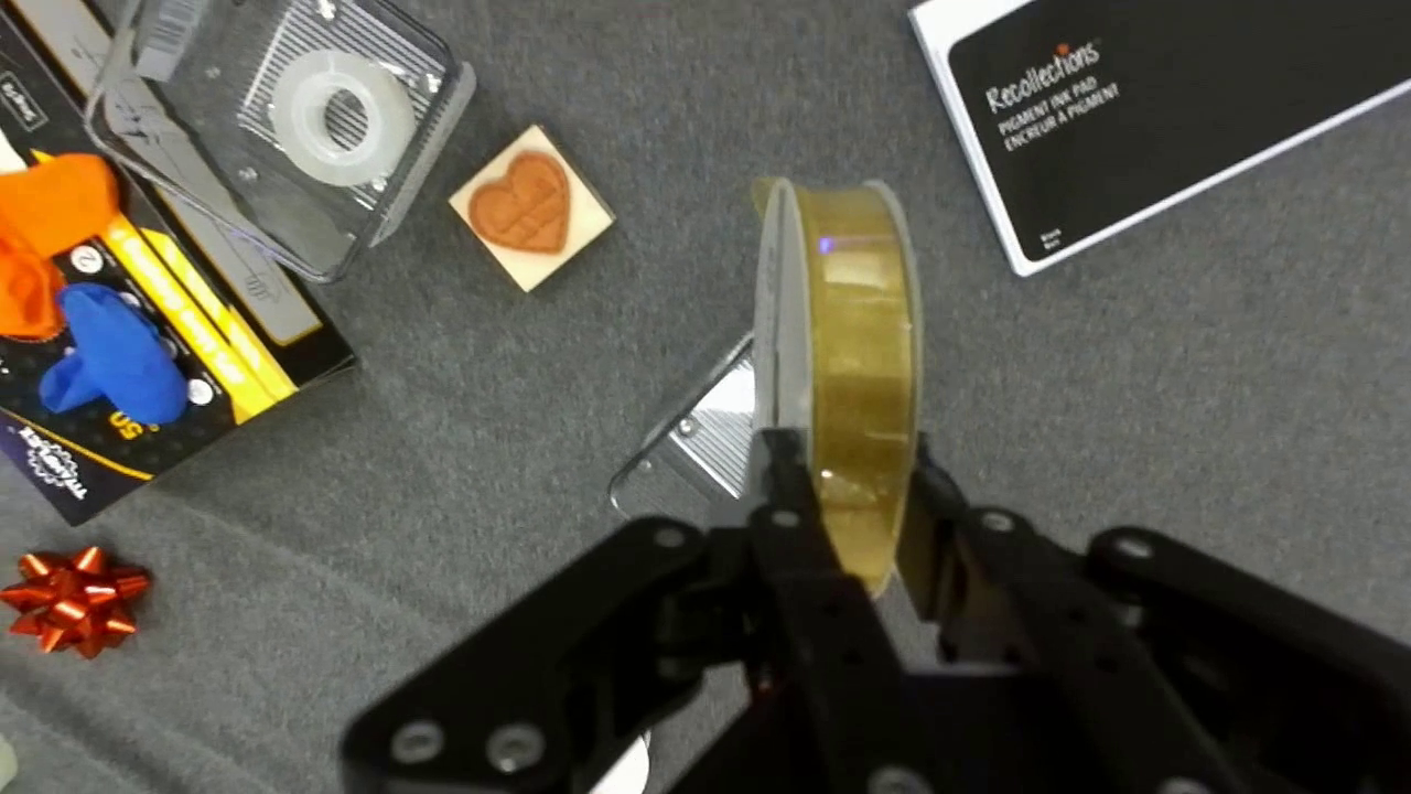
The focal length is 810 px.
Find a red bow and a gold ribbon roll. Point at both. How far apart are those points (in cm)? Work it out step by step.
Red bow: pixel (71, 599), depth ~ 41.0 cm
Gold ribbon roll: pixel (835, 301), depth ~ 15.5 cm
Offset in the image plane ~ 36.6 cm
Depth offset = 41.0 - 15.5 = 25.5 cm
Straight-line distance = sqrt(offset in the image plane**2 + depth offset**2) = sqrt(36.6**2 + 25.5**2) = 44.6 cm
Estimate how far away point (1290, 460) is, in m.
0.398
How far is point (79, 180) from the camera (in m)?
0.304
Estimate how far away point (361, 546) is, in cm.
43.0
